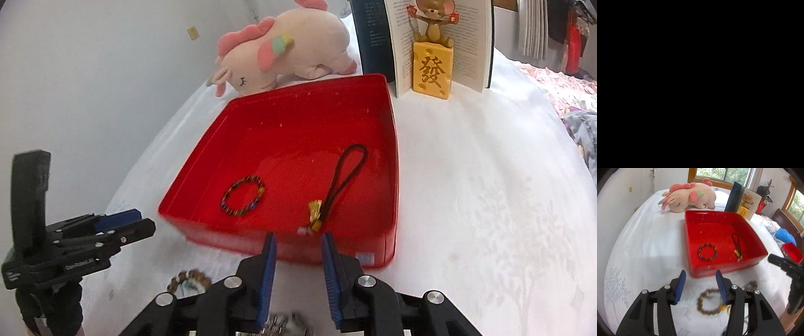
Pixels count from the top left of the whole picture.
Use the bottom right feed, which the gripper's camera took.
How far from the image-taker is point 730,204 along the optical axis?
1.130ft

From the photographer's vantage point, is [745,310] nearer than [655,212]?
Yes

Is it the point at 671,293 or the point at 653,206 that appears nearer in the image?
the point at 671,293

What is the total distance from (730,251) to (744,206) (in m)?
0.321

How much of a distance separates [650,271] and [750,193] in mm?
600

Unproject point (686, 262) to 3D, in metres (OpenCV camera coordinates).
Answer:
(-0.041, 0.025, 0.222)

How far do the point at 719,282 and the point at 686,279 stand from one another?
4.78 inches

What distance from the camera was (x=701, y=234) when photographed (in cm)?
28.9

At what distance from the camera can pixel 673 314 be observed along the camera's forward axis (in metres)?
0.140

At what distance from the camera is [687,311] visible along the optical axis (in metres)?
0.149

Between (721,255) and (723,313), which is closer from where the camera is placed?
(723,313)

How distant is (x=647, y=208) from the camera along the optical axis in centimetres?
39.1

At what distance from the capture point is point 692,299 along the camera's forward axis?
168 mm

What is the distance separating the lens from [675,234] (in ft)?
0.907

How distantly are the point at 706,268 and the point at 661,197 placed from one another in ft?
2.481

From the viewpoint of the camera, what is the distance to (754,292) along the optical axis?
60 mm

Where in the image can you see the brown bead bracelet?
[708, 302]

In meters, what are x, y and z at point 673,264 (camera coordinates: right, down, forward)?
(-0.077, 0.033, 0.212)
